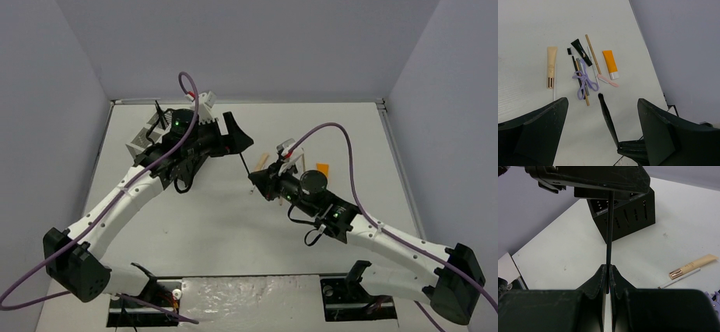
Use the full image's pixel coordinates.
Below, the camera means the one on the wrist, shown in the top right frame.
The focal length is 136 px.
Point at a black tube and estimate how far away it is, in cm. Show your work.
Location: (581, 51)
Edge pixels: (574, 41), (588, 66)
Size in pixels = √((588 - 574)² + (66 - 41)²) = 29 px
Physical size ≈ 9.4 cm
Depth = focal length · physical size / size in pixels = 136 · 9.4 / 29 = 44.1 cm
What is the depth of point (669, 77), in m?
0.720
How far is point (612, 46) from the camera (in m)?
0.556
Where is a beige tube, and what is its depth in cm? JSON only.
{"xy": [551, 66], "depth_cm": 37.8}
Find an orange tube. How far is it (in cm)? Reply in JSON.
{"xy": [610, 63], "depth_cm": 51.3}
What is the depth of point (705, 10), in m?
0.529
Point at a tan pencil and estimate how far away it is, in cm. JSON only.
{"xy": [593, 53], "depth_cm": 48.6}
